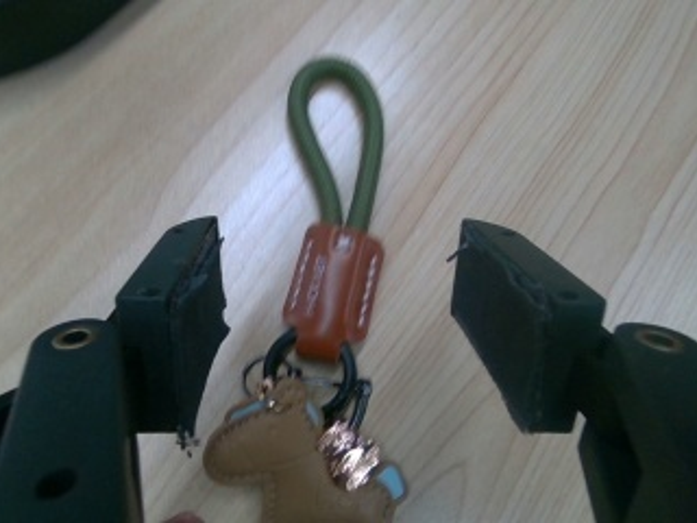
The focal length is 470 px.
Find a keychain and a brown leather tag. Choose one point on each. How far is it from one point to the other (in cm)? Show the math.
Keychain: at (284, 445), depth: about 12.8 cm
Brown leather tag: at (338, 262), depth: about 14.6 cm
Offset across the image: about 5.2 cm
Depth offset = 14.6 - 12.8 = 1.8 cm
Distance = sqrt(offset across the image^2 + depth offset^2) = sqrt(5.2^2 + 1.8^2) = 5.5 cm
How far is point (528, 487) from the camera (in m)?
0.142
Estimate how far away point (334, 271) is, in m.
0.146
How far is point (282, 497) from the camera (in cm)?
12.8
